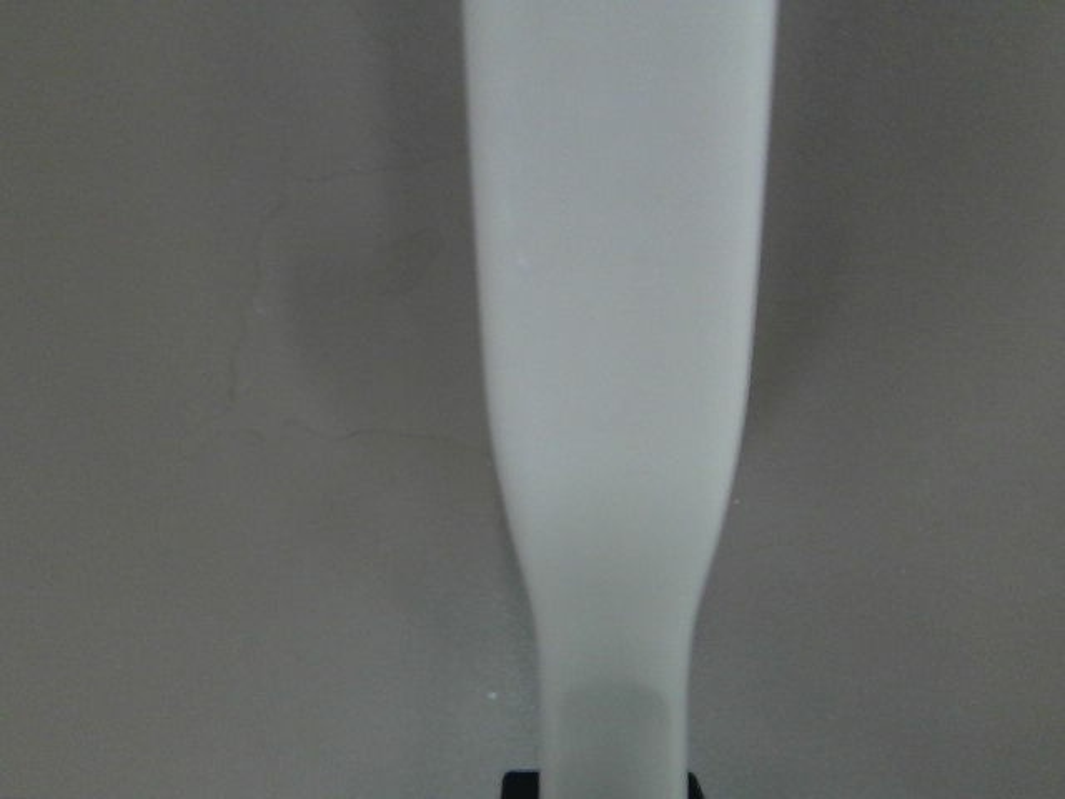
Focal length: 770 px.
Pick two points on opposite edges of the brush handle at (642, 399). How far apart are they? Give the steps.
Actual size ≈ 6.1 cm
Edge pixels: (490, 399), (744, 399)
Size in the image = 744 - 490 = 254 px
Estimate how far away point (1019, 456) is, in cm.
20.7
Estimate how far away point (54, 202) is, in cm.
20.3
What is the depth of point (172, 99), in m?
0.19
